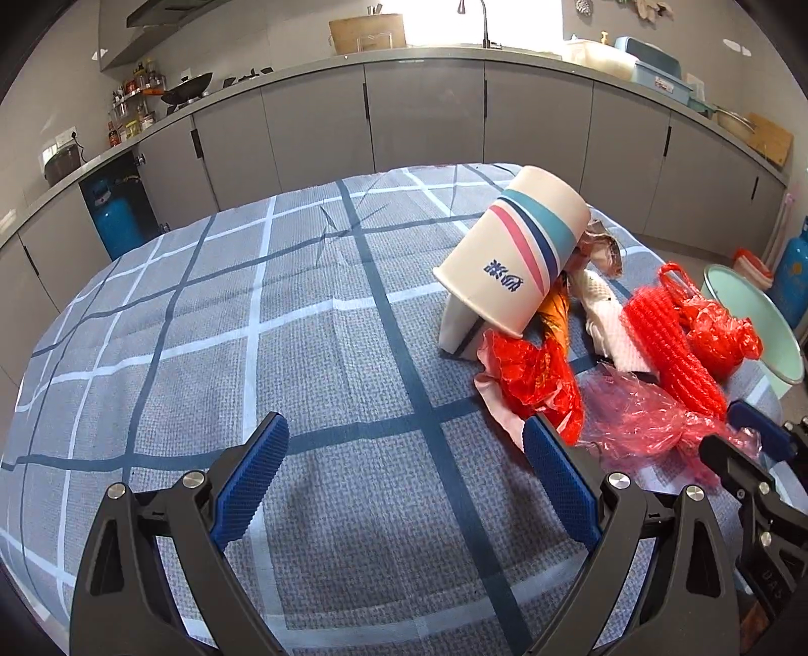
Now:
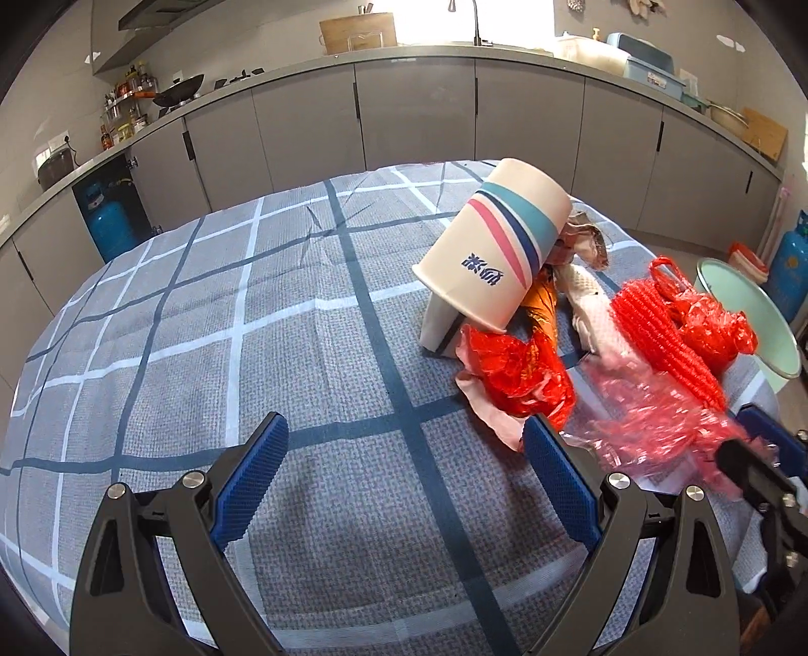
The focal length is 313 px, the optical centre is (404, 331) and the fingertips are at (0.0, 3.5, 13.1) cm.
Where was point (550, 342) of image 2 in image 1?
[561, 350]
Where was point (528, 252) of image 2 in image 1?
[548, 260]
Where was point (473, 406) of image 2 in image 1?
[489, 408]
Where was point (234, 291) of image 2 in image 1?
[248, 290]
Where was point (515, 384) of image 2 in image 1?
[529, 392]
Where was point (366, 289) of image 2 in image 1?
[384, 290]
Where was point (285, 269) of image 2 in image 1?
[301, 269]
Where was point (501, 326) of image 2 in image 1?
[519, 331]
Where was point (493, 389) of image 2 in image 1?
[509, 395]
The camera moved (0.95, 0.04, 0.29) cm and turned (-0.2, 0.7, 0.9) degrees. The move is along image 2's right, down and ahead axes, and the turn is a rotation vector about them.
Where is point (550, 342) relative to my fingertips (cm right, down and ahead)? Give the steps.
Match in image 1: (561, 350)
Lens distortion: too large to triangulate
Estimated depth ≈ 16.1 cm
Right of the camera ≈ 8.1 cm
Down from the camera ≈ 0.6 cm
Offset = (right, down, depth) - fingertips = (8.1, 0.6, 16.1) - (0.0, 3.5, 13.1) = (8.1, -2.9, 3.0) cm
Between the fingers? no
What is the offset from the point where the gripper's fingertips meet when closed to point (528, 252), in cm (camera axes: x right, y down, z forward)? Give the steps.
Match in image 1: (548, 260)
Lens distortion: too large to triangulate
Estimated depth ≈ 14.4 cm
Right of the camera ≈ 6.2 cm
Down from the camera ≈ -3.9 cm
Offset = (right, down, depth) - fingertips = (6.2, -3.9, 14.4) - (0.0, 3.5, 13.1) = (6.2, -7.4, 1.3) cm
Between the fingers? no
